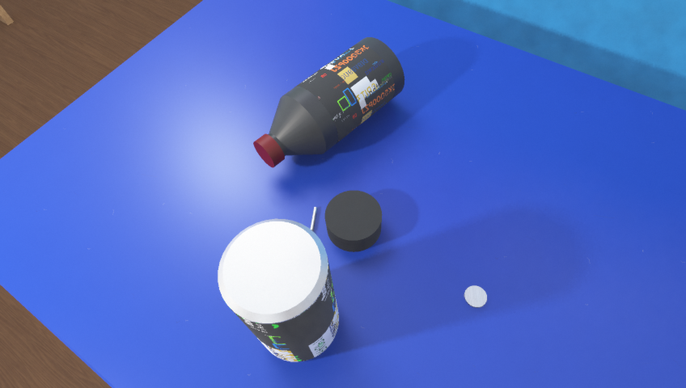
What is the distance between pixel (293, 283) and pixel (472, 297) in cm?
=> 17.9
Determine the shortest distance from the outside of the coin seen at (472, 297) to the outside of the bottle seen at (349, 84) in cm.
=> 17.9
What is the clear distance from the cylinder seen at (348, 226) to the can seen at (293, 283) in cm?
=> 3.9
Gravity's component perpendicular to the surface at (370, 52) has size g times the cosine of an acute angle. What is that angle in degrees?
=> 5
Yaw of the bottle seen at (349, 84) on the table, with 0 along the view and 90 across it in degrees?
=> 50
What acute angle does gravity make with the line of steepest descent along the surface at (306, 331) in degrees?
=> 0
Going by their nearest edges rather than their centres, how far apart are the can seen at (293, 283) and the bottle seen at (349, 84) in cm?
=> 10.5
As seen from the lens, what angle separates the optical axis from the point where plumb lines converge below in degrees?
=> 31
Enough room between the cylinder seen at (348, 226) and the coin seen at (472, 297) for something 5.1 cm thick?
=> Yes.
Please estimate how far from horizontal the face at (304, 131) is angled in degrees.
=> 56
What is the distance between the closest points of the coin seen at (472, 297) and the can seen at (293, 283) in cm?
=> 10.5
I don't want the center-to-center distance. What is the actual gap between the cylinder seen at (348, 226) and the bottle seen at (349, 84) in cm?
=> 4.9
